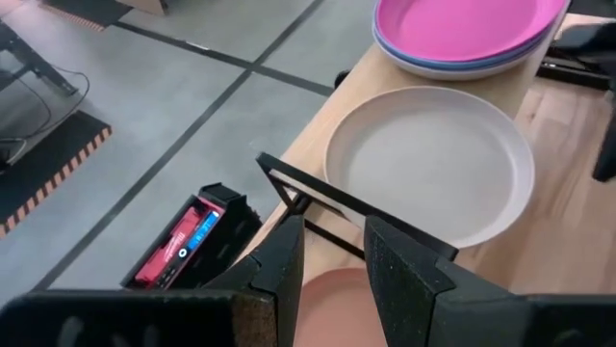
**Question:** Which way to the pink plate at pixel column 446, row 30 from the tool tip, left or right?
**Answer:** right

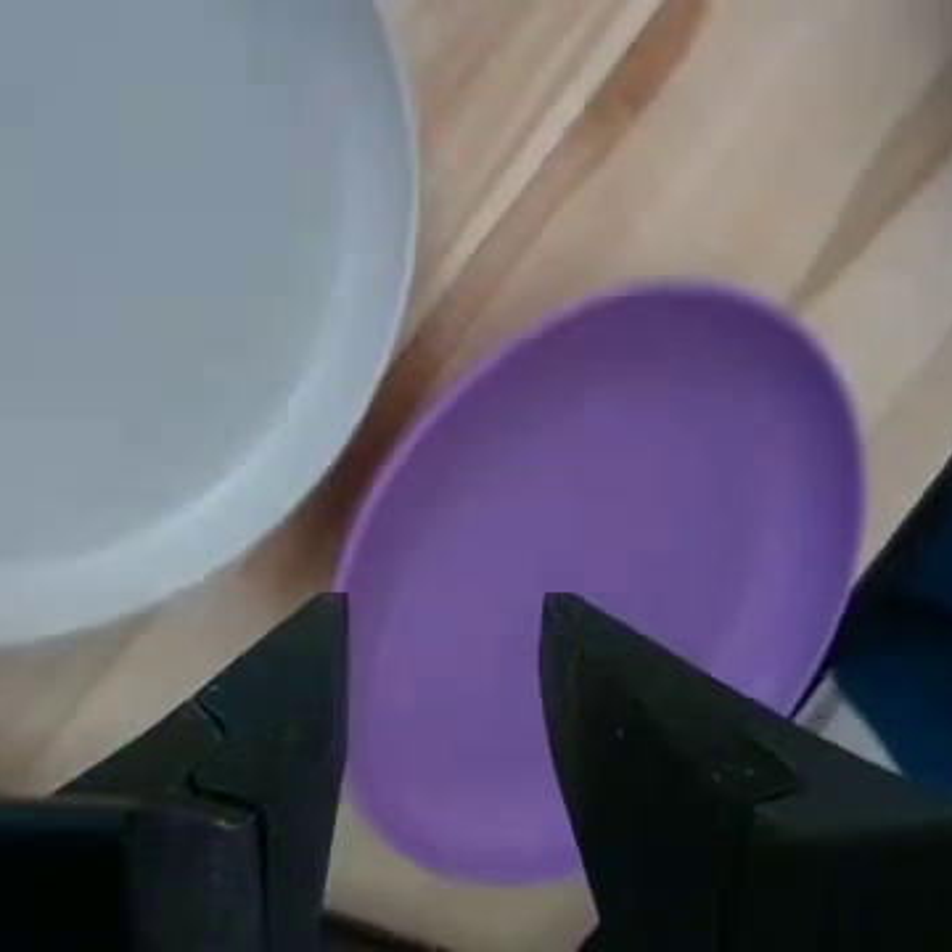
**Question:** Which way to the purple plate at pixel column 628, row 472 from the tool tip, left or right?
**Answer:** right

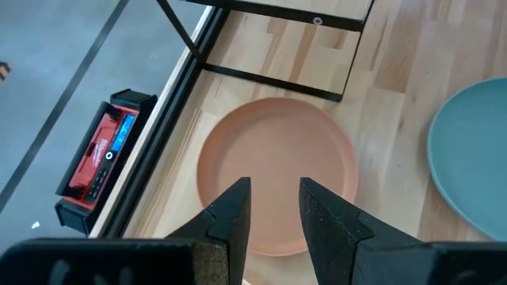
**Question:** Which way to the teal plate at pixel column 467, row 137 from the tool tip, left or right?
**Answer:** right

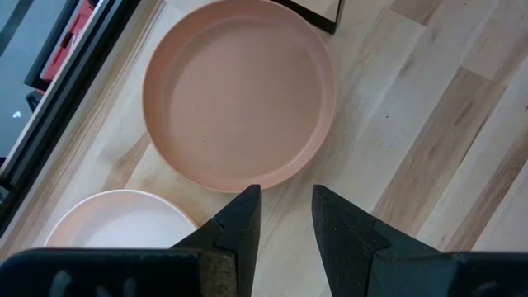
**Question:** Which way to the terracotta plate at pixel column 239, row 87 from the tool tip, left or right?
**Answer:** left

